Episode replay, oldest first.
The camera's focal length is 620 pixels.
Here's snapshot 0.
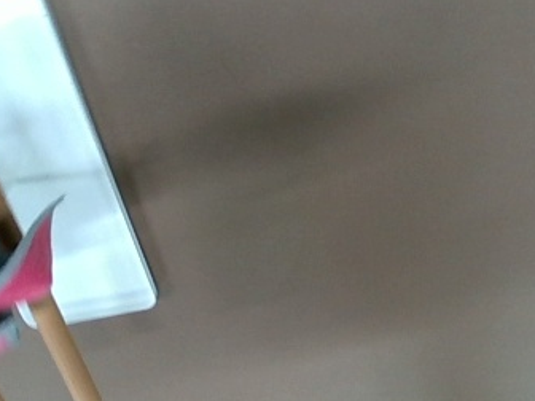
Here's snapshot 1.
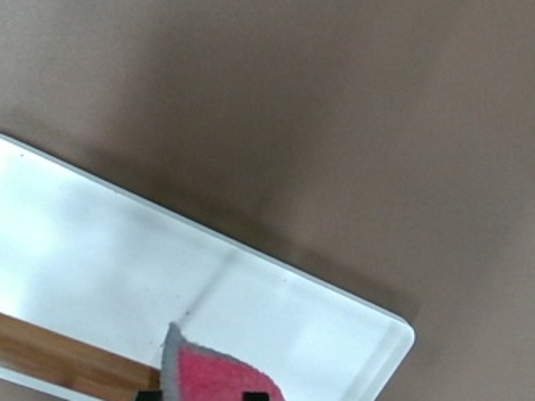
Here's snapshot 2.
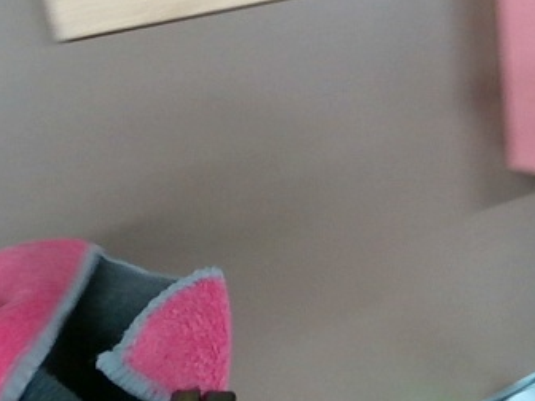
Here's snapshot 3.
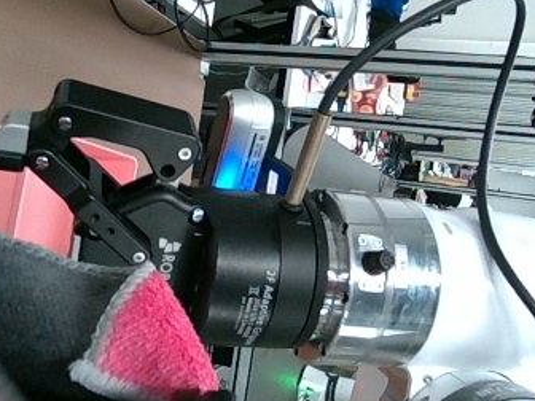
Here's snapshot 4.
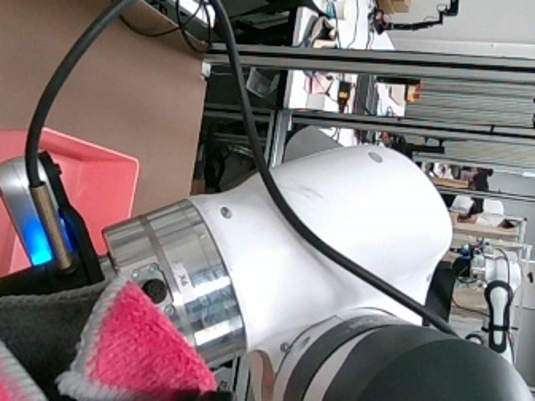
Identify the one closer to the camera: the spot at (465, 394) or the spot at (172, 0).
Of the spot at (465, 394) and the spot at (172, 0), nearest the camera position is the spot at (465, 394).

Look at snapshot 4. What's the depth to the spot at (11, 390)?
From where the picture was taken, the spot at (11, 390) is about 0.147 metres away.

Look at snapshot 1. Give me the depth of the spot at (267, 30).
Seen from the camera, the spot at (267, 30) lies at a depth of 0.268 metres.

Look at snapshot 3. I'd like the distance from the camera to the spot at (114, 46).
The picture puts the spot at (114, 46) at a depth of 1.070 metres.

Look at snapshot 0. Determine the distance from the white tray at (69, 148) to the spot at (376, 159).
A straight line from the white tray at (69, 148) to the spot at (376, 159) would be 0.203 metres long.

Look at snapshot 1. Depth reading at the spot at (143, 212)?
Measured from the camera, the spot at (143, 212) is 0.278 metres away.

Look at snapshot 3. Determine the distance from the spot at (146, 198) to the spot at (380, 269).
The spot at (146, 198) and the spot at (380, 269) are 0.128 metres apart.

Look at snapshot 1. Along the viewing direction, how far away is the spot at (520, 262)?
Looking through the camera, the spot at (520, 262) is about 0.342 metres away.

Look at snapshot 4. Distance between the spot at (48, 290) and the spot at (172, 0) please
Taking depth into account, the spot at (48, 290) and the spot at (172, 0) are 1.035 metres apart.

